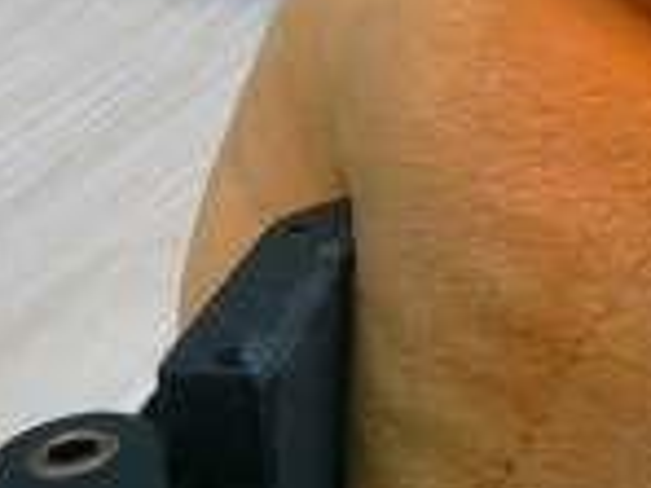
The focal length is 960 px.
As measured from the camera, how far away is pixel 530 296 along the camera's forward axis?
70 millimetres

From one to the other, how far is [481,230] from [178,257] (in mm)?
156

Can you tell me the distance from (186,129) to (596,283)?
19.8 centimetres

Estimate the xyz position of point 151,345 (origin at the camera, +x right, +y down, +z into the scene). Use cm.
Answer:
(-3.3, 2.0, 20.5)

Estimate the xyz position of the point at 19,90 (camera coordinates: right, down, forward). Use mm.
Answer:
(-76, -40, 272)

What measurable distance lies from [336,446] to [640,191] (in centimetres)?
3.5

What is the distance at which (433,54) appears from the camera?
76 millimetres

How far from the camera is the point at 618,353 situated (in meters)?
0.068

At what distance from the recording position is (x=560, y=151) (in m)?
0.069

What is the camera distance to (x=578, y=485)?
0.230 ft

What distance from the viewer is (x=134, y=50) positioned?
0.283 metres

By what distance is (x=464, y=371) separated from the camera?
0.074 m

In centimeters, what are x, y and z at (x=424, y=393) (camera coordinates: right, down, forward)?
(0.8, 1.2, 7.7)

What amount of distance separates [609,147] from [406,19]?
21mm

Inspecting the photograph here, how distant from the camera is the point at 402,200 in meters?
0.078

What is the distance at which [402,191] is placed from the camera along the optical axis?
0.256ft
